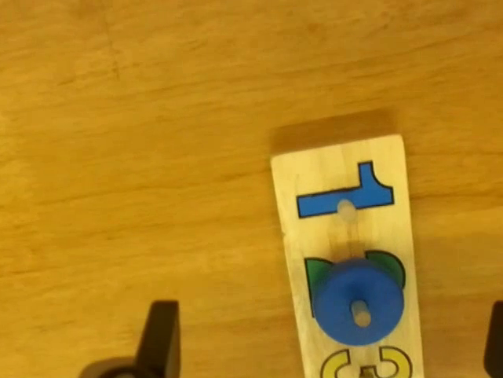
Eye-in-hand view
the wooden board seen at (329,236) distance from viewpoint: 0.248 meters
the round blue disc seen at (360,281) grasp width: 0.037 meters
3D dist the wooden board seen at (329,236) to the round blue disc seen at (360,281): 0.023 meters
